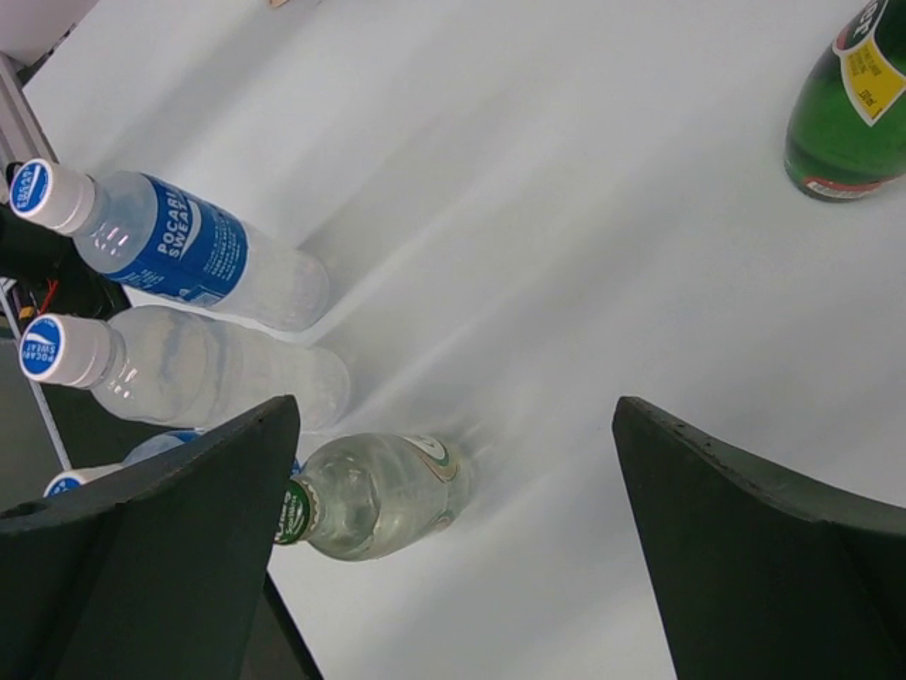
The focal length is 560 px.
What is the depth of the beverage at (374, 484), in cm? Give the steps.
True span: about 5.9 cm
Edge pixels: (370, 558), (377, 435)
Span in the image = sqrt((377 - 370)^2 + (558 - 435)^2) = 123 px
Distance from the camera = focal length * true span / span in the image = 560 * 5.9 / 123 = 26.9 cm
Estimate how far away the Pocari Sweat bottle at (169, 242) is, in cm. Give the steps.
True span: about 6.0 cm
Edge pixels: (149, 293), (189, 193)
Span in the image = sqrt((189 - 149)^2 + (293 - 193)^2) = 108 px
Distance from the camera = focal length * true span / span in the image = 560 * 6.0 / 108 = 31.1 cm
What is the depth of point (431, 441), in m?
0.34
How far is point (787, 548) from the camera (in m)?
0.07
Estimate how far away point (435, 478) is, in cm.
30.4
